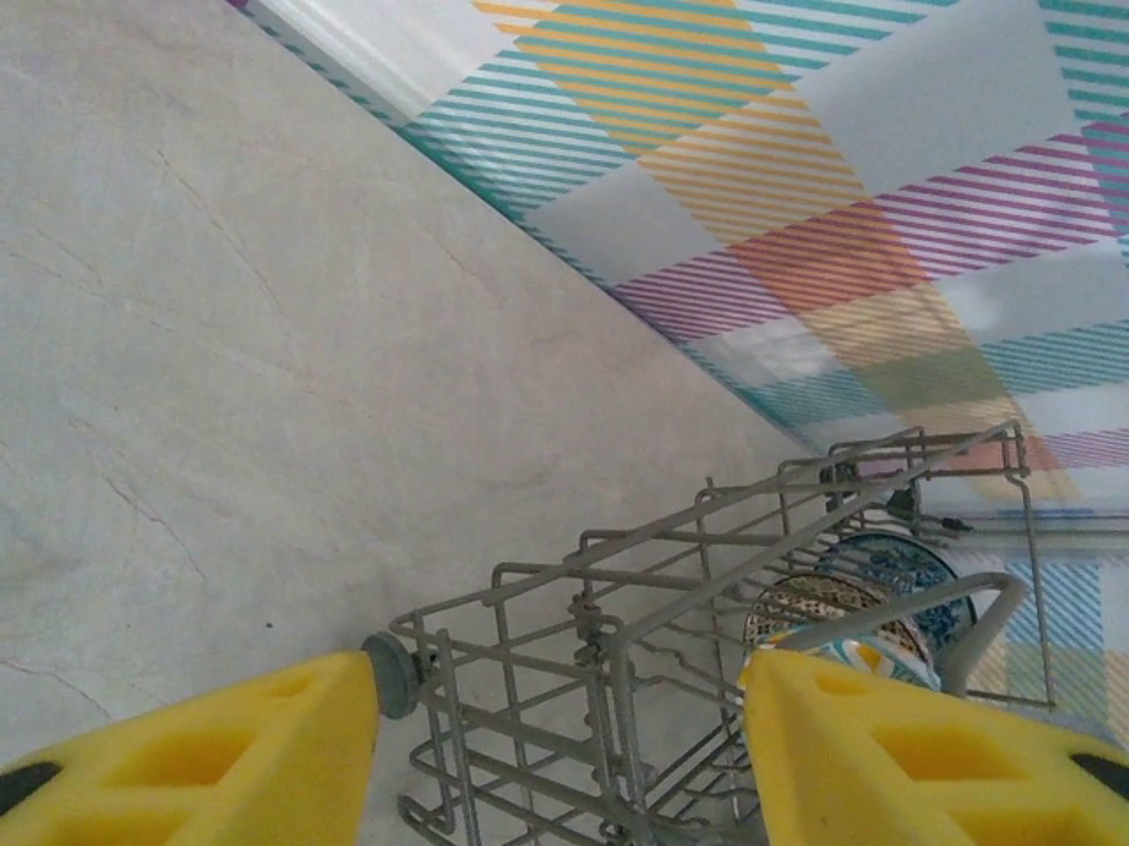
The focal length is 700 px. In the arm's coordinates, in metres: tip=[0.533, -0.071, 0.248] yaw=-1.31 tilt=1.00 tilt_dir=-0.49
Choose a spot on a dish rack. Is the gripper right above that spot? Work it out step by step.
Dish rack: at (613, 682)
Spot straight below the gripper: (106, 618)
Offset right in the image: about 0.079 m
Offset up in the image: about -0.014 m
Image right, in the arm's axes = (cos(yaw), sin(yaw)) = (cos(-1.31), sin(-1.31)) = (0.258, -0.966)
Image up, in the arm's axes = (-sin(yaw), cos(yaw)) = (0.966, 0.258)
Move = offset right * image right + offset up * image up = 0.079 * (0.258, -0.966) + (-0.014) * (0.966, 0.258) = (0.007, -0.080) m
New position = tip + move = (0.533, -0.071) + (0.007, -0.080) = (0.540, -0.151) m
Length of the move = sqrt(0.007^2 + (-0.080)^2) = 0.080 m
Lined up (within 0.02 m)? 0.080 >= 0.02, so no
